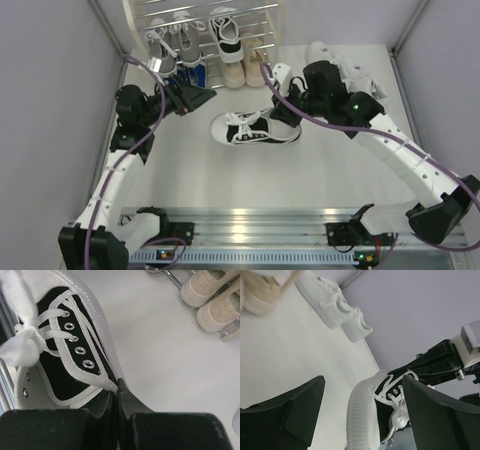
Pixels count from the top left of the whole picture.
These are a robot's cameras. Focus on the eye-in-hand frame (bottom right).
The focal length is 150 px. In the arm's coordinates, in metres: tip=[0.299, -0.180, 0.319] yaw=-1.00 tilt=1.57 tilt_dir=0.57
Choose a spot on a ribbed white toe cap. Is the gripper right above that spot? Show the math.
Ribbed white toe cap: at (363, 416)
Where the gripper would land: (250, 429)
Error right in the picture ~ 0.048 m
Error up in the picture ~ -0.016 m, after correcting for the viewing angle (in raw pixels, the point is above the landing spot)
Picture right, in the arm's axes = (cos(yaw), sin(yaw)) = (cos(-1.00), sin(-1.00)) = (0.540, -0.841)
Picture up, in the arm's axes = (-sin(yaw), cos(yaw)) = (0.841, 0.540)
Move = error right * picture right + error up * picture up = 0.048 * (0.540, -0.841) + (-0.016) * (0.841, 0.540) = (0.012, -0.049) m
New position = tip + move = (0.299, -0.180) + (0.012, -0.049) = (0.311, -0.229) m
Length of the move = sqrt(0.012**2 + (-0.049)**2) = 0.050 m
Lined up (within 0.02 m)? 0.050 >= 0.02, so no
